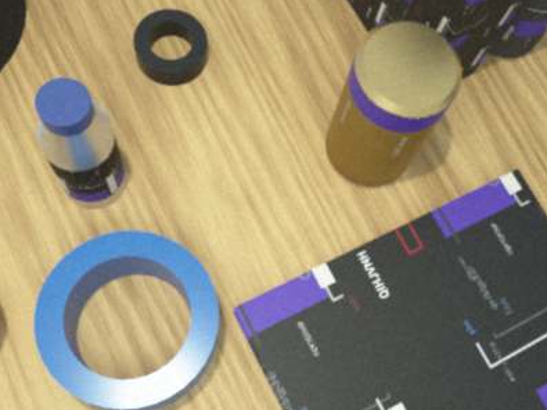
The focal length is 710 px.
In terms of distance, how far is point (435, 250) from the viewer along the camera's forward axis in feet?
1.638

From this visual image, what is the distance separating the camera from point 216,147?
529 mm

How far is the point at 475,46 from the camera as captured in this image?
51.1cm

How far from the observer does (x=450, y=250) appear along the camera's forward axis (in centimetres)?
50.0

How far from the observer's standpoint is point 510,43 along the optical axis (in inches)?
21.72

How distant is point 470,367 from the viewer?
47.3cm

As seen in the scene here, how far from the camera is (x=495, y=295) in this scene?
1.612ft

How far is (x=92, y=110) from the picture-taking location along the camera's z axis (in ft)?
1.340
